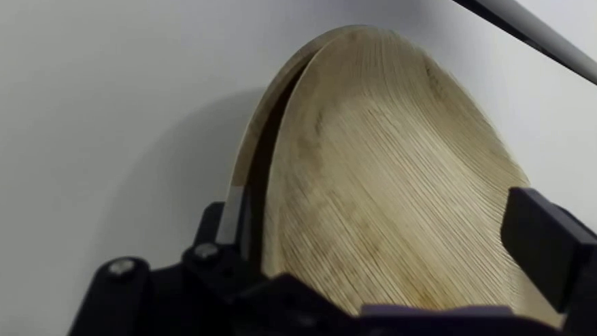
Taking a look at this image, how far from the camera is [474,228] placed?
0.306 metres

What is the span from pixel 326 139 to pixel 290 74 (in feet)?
0.155

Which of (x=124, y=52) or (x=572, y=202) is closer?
(x=124, y=52)

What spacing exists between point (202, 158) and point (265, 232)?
0.080 meters

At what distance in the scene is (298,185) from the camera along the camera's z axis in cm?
21.3

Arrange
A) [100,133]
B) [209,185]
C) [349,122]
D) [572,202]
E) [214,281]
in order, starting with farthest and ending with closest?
1. [572,202]
2. [349,122]
3. [209,185]
4. [100,133]
5. [214,281]

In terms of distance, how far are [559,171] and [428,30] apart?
0.201 m

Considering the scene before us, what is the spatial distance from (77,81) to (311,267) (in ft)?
0.436

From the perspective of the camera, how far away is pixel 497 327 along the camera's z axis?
0.086 meters

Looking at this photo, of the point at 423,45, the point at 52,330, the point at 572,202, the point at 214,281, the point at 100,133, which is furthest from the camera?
the point at 572,202

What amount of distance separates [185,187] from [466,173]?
7.59 inches

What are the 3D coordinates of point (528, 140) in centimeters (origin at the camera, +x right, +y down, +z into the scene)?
(21.7, -2.6, 44.7)

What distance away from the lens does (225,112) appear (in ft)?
0.807

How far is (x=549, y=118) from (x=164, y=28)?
41.5 centimetres

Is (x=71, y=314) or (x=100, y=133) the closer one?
(x=71, y=314)

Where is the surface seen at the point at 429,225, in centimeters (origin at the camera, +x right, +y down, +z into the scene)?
(7.6, 3.3, 27.7)

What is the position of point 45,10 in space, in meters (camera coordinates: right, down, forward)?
(-0.114, -0.071, 0.202)

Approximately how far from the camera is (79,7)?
0.695ft

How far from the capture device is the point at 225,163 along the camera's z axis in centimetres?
23.7

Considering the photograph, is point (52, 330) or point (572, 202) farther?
point (572, 202)

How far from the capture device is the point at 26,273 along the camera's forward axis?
0.172 m

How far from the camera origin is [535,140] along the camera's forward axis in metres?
0.455

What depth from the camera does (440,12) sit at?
41.9 cm
